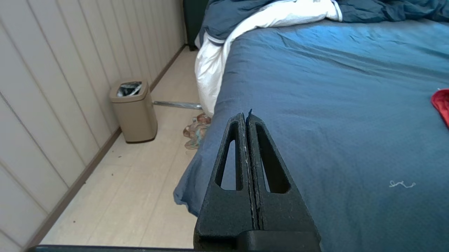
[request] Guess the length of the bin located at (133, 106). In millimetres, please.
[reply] approx. 322 millimeters
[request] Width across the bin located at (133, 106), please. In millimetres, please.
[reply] approx. 176 millimeters
